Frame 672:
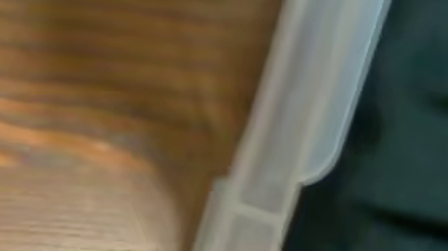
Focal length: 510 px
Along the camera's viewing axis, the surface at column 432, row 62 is 232 mm out.
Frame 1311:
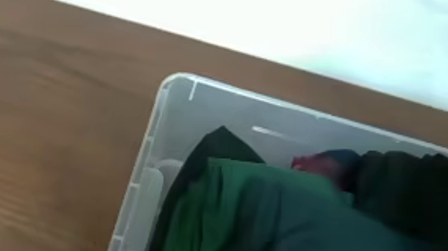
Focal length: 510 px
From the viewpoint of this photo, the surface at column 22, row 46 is 654 mm away.
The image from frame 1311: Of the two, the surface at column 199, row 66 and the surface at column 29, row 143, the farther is the surface at column 199, row 66.
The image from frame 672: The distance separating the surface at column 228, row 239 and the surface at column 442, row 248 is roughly 90 mm.
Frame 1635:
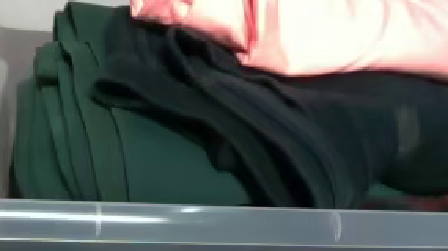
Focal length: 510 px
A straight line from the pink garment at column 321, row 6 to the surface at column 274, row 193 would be 103 mm long.
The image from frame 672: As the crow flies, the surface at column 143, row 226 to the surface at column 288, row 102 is 81 mm.
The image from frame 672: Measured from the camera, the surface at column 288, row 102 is 225 mm away.
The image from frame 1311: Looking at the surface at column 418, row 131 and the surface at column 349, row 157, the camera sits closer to the surface at column 349, row 157.
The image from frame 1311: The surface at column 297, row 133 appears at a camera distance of 539 mm.
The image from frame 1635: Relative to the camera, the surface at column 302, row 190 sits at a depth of 197 mm.
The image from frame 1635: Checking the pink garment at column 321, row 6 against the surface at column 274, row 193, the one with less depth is the surface at column 274, row 193.
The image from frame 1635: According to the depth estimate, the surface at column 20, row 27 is 359 mm from the camera.
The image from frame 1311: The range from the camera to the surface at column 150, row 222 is 460 mm.
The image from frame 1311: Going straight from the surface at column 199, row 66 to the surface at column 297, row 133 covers 221 mm.
